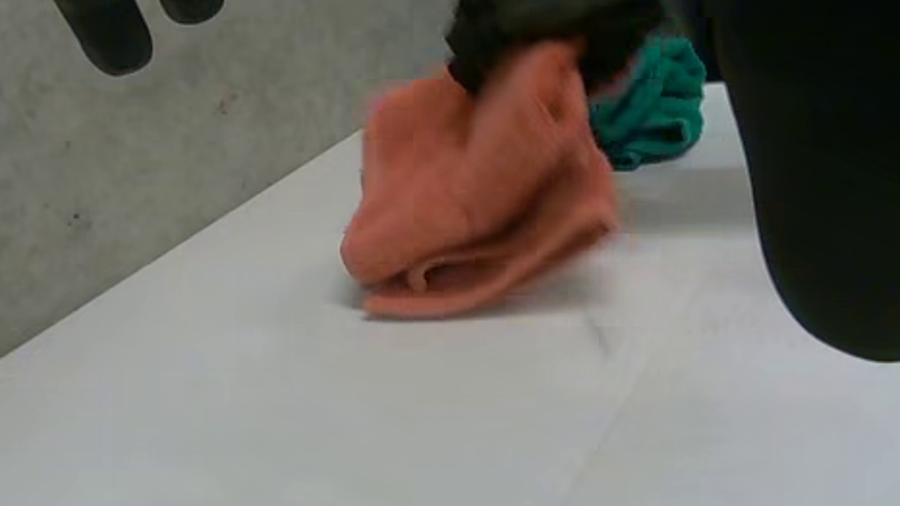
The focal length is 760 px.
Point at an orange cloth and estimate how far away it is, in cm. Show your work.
Location: (487, 190)
Edge pixels: (436, 74), (500, 299)
Apparent span = sqrt((500 - 436)^2 + (299 - 74)^2) = 234 px
Actual span ≈ 15.1 cm
Depth = focal length * actual span / apparent span = 760 * 15.1 / 234 = 49.0 cm
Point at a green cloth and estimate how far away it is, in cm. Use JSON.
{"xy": [651, 122], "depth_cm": 60.4}
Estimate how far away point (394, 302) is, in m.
0.511
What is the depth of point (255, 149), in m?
0.864
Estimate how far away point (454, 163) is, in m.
0.470
